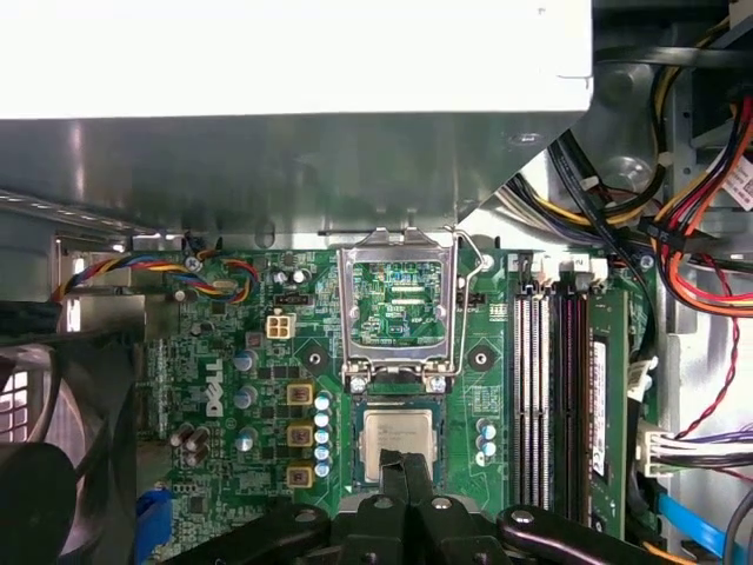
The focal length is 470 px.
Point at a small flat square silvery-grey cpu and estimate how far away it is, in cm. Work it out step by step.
Position in the image: (394, 439)
Opposite edges: (361, 446), (432, 440)
Size in the image = sqrt((432 - 361)^2 + (446 - 440)^2) = 71 px
Actual size: about 3.2 cm
Distance from the camera = focal length * actual size / size in the image = 470 * 3.2 / 71 = 21.2 cm
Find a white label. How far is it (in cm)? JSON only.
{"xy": [599, 406], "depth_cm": 18.9}
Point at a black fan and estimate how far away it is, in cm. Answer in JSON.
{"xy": [35, 472], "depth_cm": 11.8}
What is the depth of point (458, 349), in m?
0.21
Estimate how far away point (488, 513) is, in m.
0.21
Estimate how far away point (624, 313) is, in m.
0.17
